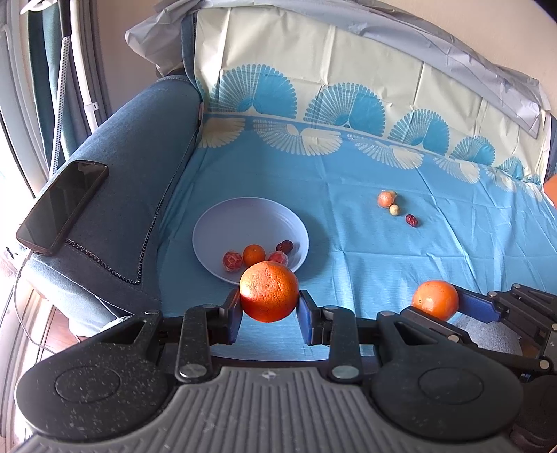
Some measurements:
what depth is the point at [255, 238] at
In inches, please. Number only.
18.1
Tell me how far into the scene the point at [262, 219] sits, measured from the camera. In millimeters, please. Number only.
488
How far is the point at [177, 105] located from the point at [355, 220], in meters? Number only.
0.499
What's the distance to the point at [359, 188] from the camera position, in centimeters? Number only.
60.2
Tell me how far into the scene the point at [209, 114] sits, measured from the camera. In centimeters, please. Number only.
69.5
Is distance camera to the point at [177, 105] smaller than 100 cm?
Yes.
